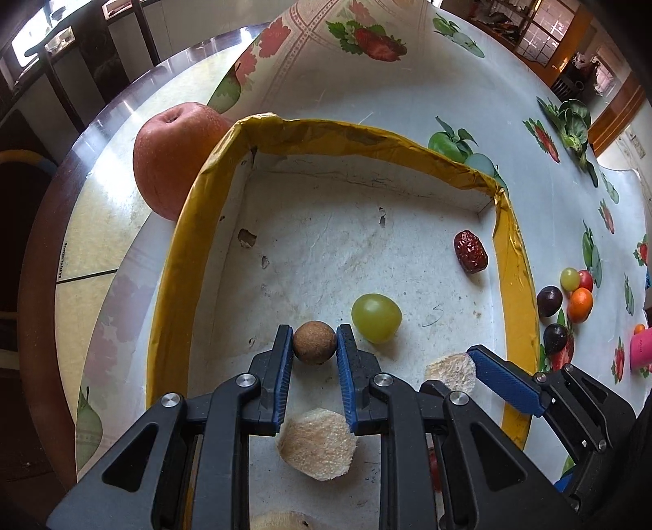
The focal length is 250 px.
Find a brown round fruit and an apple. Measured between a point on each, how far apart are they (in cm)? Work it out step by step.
Brown round fruit: pixel (314, 341), depth ≈ 10.8 cm
Apple: pixel (175, 159), depth ≈ 10.6 cm
Gap across the image ≈ 11.3 cm
Depth gap = 10.8 − 10.6 = 0.2 cm
Total distance = √(gap across the image² + depth gap²) = √(11.3² + 0.2²) = 11.3 cm
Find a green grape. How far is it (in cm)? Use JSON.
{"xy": [375, 317], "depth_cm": 11.7}
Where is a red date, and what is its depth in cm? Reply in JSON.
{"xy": [470, 252], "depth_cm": 13.9}
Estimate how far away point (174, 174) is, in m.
0.11
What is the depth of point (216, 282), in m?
0.13
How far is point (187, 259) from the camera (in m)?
0.10
